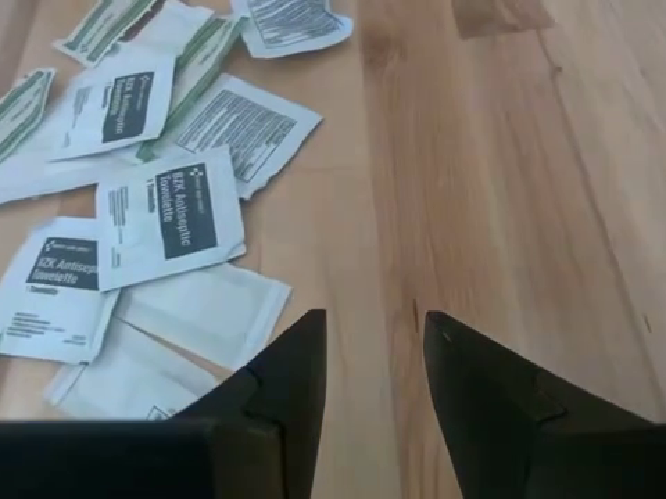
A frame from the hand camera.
Judging by the image, how wide do you think the packets @ (167, 208) is? Use a full sentence. Answer: The estimated width of the packets @ (167, 208) is 0.060 metres.
distance from camera to the packets @ (167, 208)? Use a full sentence. Answer: The distance between the camera and the packets @ (167, 208) comes out to 0.175 metres.
